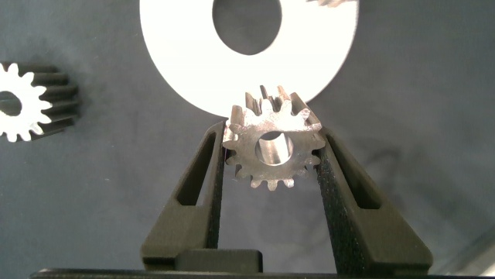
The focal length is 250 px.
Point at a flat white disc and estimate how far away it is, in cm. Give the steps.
Position in the image: (186, 70)
Opposite edges: (151, 58), (345, 58)
Apparent size = 345 - 151 = 194 px
Real size ≈ 13.2 cm
Distance from the camera = focal length * real size / apparent size = 250 * 13.2 / 194 = 17.0 cm
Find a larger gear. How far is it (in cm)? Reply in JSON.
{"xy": [22, 101], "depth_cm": 15.4}
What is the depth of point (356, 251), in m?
0.070
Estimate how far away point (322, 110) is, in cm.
18.6
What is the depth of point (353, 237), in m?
0.071
